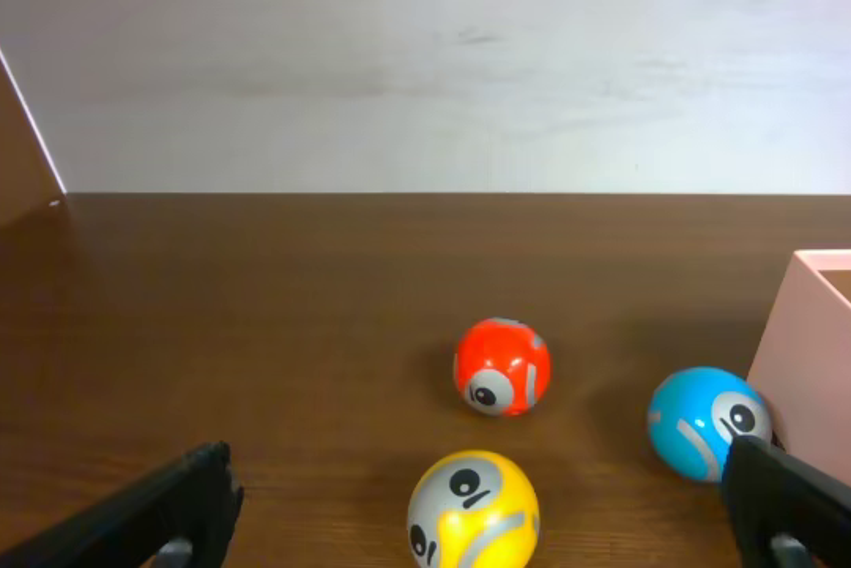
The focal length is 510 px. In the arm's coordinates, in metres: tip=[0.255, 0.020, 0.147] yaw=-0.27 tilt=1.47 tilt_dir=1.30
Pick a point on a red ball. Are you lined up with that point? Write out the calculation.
Red ball: pixel (503, 357)
Where the gripper would land if lowered straight down: below the image
Error right in the image ≈ 0.008 m
Error up in the image ≈ 0.161 m
Image right, in the arm's axes = (cos(yaw), sin(yaw)) = (cos(-0.27), sin(-0.27)) = (0.964, -0.267)
Image up, in the arm's axes = (-sin(yaw), cos(yaw)) = (0.267, 0.964)
Move = error right × image right + error up × image up = 0.008 × (0.964, -0.267) + 0.161 × (0.267, 0.964) = (0.051, 0.153) m
Goal = tip + move = (0.255, 0.020) + (0.051, 0.153) = (0.306, 0.173) m
Length of the move = √(0.051² + 0.153²) = 0.161 m
Lined up (within 0.02 m)? 0.161 ≥ 0.02, so no
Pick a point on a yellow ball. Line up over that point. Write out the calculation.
Yellow ball: pixel (475, 507)
Where the gripper would land if lowered straight down: below the image
Error right in the image ≈ -0.005 m
Error up in the image ≈ 0.062 m
Image right, in the arm's axes = (cos(yaw), sin(yaw)) = (cos(-0.27), sin(-0.27)) = (0.964, -0.267)
Image up, in the arm's axes = (-sin(yaw), cos(yaw)) = (0.267, 0.964)
Move = error right × image right + error up × image up = -0.005 × (0.964, -0.267) + 0.062 × (0.267, 0.964) = (0.012, 0.061) m
Goal = tip + move = (0.255, 0.020) + (0.012, 0.061) = (0.267, 0.081) m
Length of the move = √(0.012² + 0.061²) = 0.062 m
Already lined up (within 0.02 m)? 0.062 ≥ 0.02, so no
